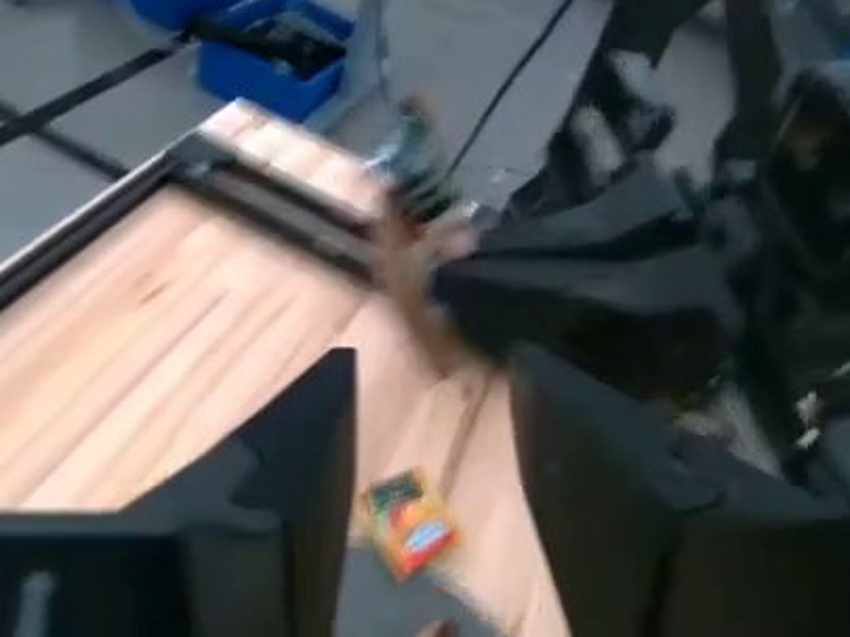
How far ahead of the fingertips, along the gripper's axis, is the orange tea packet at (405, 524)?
Looks like 0.321 m.
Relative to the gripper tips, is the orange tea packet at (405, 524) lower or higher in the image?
The orange tea packet at (405, 524) is lower in the image.
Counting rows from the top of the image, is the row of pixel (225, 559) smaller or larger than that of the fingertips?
The row number is larger for pixel (225, 559).
